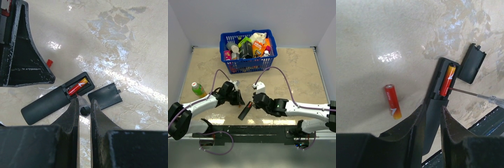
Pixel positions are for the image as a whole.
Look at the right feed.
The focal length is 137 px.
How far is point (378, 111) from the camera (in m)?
0.154
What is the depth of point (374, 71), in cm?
13.6
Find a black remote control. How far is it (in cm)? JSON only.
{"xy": [433, 115], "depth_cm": 19.5}
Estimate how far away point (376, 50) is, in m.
0.131
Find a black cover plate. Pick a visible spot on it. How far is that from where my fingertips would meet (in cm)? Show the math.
Where the fingertips would meet: at (432, 107), depth ≈ 14.8 cm
Black cover plate: at (471, 64), depth ≈ 21.3 cm
Forward = object depth − fingertip depth = 21.3 − 14.8 = 6.5 cm
Right of the fingertips ≈ 5.7 cm
Down from the fingertips ≈ -5.7 cm
Distance = √(forward² + right² + down²) = √(6.5² + 5.7² + (-5.7)²) = 10.4 cm
